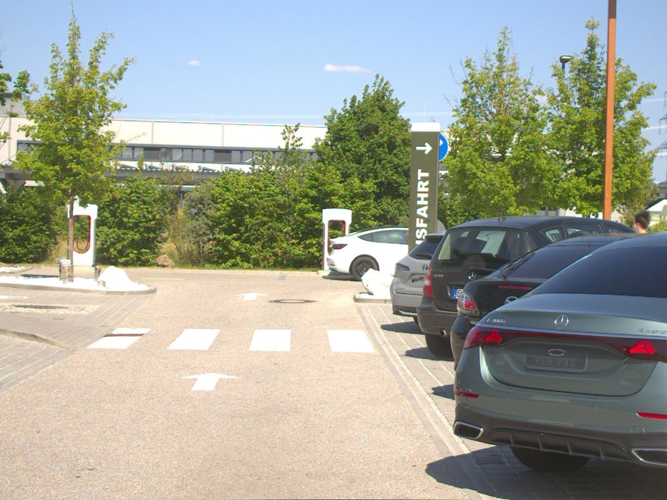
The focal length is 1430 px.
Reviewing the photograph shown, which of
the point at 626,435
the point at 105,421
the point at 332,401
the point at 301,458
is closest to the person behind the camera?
the point at 626,435

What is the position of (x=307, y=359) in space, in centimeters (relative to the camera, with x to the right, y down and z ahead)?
(-28, 120, 1576)

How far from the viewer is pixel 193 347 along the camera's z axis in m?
17.2

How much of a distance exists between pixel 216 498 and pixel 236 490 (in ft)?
1.28

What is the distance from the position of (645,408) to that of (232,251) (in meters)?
35.0

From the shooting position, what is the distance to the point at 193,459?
30.1ft

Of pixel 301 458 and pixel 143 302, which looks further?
pixel 143 302

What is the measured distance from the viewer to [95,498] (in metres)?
7.92

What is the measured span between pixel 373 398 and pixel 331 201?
29.6m

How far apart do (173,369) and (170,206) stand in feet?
88.7

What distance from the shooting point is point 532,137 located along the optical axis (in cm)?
2754

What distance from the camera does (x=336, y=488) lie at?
323 inches

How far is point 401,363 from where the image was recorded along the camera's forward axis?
15294 mm

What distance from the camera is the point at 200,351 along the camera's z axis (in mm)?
16793

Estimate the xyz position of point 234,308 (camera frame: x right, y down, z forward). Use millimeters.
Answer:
(-1608, 935, 23145)

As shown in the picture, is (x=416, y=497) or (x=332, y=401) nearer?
(x=416, y=497)

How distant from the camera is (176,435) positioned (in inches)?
399

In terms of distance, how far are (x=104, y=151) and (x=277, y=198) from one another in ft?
48.4

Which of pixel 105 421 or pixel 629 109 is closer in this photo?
pixel 105 421

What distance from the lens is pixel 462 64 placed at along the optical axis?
27.7 m

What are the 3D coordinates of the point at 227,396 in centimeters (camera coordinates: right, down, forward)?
(-92, 127, 1242)

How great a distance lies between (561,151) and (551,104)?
94 cm

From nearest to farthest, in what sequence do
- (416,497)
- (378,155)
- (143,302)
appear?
1. (416,497)
2. (143,302)
3. (378,155)
